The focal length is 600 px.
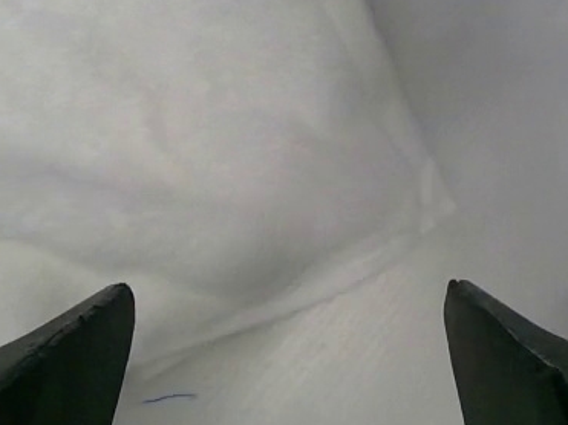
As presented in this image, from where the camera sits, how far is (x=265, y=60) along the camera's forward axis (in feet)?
0.91

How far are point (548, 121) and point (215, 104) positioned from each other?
17.2 centimetres

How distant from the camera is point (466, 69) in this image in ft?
0.97

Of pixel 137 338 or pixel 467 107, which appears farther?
pixel 467 107

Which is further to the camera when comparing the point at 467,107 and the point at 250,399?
the point at 467,107

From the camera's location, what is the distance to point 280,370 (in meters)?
0.27

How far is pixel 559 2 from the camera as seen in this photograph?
306mm

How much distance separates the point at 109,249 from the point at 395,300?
0.13 meters

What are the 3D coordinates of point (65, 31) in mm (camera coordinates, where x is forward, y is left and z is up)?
(264, 96, 80)

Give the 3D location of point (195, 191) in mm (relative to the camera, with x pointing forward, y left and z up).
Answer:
(271, 39, 9)

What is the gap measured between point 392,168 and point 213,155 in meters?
0.09

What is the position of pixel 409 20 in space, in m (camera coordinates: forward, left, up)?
(0.291, -0.063, 0.096)

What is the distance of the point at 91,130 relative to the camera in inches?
10.41

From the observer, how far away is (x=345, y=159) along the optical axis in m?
0.28

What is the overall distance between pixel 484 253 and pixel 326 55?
0.12 metres

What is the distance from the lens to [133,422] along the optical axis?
0.864 feet

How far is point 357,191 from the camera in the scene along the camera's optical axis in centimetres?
28.3

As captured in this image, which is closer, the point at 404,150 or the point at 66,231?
the point at 66,231

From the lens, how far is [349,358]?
0.28 meters

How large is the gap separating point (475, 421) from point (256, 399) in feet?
0.54

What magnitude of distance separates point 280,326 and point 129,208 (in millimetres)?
86
